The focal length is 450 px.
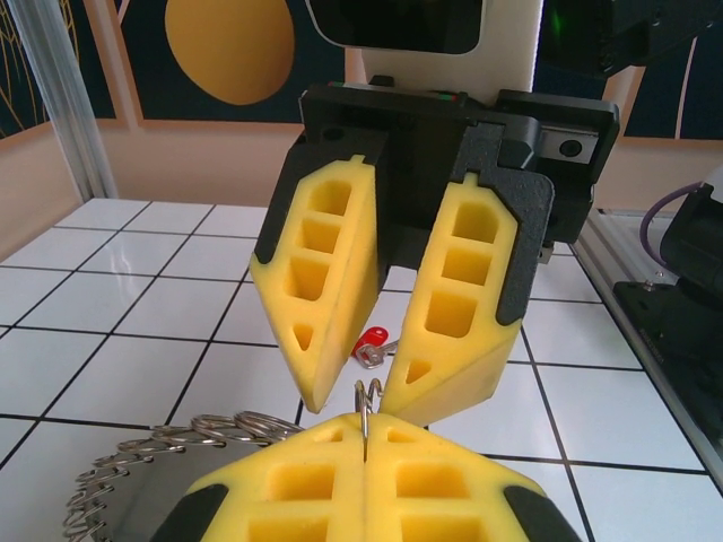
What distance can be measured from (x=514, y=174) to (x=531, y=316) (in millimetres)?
381

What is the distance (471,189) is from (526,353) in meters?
0.342

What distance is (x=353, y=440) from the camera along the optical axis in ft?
0.256

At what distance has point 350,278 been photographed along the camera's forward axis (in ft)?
0.386

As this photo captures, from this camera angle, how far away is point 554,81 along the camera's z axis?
594 millimetres

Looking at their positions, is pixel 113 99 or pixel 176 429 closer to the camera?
pixel 176 429

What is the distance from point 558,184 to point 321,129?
76 mm

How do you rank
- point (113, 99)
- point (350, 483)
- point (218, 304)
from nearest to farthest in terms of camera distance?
point (350, 483) → point (218, 304) → point (113, 99)

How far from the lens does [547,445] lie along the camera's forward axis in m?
0.333

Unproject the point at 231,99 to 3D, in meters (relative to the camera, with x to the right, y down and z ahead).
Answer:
(-0.187, -0.253, 0.648)

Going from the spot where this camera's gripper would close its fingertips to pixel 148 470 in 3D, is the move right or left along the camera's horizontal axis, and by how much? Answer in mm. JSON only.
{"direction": "left", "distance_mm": 146}

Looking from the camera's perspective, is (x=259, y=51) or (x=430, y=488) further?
(x=259, y=51)

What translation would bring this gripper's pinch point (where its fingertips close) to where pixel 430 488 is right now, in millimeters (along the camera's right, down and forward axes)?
(10, 1, -20)

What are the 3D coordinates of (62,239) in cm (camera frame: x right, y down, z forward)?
(-38.7, -4.4, 57.7)

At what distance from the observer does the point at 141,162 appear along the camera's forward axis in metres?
0.709

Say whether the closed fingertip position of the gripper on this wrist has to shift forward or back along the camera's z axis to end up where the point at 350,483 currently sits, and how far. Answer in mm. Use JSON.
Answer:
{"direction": "back", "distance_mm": 29}

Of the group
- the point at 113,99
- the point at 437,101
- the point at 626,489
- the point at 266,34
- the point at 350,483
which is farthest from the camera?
the point at 113,99

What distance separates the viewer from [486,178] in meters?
0.113

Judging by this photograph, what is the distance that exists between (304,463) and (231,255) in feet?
1.660

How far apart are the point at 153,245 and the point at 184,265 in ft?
0.242

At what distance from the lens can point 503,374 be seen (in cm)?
39.2

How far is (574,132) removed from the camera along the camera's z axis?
12.9 cm

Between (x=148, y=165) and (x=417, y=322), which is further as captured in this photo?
(x=148, y=165)

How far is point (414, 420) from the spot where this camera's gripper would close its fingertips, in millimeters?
16

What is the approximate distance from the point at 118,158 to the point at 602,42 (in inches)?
28.51

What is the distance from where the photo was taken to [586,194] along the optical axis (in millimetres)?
138

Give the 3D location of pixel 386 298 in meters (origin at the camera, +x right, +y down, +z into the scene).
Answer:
(0.030, 0.027, 0.482)
